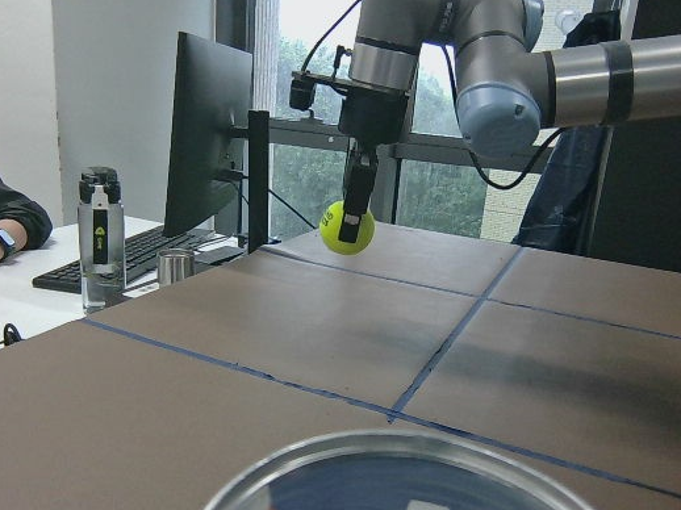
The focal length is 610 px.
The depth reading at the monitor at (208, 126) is 1094 millimetres.
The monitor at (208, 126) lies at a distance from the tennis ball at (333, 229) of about 471 millimetres.
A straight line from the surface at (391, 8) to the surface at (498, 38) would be 111 millimetres long.
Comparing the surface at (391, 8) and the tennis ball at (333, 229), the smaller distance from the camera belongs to the surface at (391, 8).
